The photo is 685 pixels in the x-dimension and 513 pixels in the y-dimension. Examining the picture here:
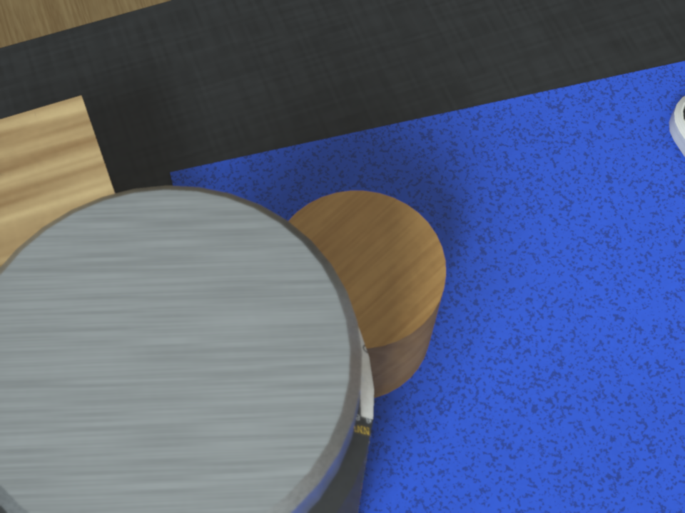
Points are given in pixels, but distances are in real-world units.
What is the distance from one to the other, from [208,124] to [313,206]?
6.8 centimetres

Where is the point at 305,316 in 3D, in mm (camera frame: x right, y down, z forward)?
(-6, 10, 170)

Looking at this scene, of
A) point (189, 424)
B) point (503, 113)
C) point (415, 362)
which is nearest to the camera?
point (189, 424)

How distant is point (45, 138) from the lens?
256 mm

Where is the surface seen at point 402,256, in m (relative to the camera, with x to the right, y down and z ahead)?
(0.014, 0.000, 0.246)

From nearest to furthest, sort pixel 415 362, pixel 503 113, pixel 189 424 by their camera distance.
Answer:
1. pixel 189 424
2. pixel 415 362
3. pixel 503 113

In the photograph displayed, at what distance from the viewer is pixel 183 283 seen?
0.17 m

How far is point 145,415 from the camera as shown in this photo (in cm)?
16.2

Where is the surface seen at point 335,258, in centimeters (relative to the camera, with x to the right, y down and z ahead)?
(-0.2, 0.1, 24.5)

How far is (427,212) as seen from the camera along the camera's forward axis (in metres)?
0.29

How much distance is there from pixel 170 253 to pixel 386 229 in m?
0.08

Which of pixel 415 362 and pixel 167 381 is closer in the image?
pixel 167 381

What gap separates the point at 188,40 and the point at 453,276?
0.11 m

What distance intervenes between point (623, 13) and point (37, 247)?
0.22m

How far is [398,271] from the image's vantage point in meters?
0.24

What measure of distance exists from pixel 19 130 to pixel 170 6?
0.09 metres

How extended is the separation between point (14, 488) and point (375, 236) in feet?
0.38

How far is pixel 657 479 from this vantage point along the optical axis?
261 mm

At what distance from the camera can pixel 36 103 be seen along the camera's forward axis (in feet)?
1.01

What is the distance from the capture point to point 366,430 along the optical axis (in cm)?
18.2

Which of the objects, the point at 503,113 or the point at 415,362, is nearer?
the point at 415,362

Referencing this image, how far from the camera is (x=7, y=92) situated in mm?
308

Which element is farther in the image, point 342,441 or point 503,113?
point 503,113
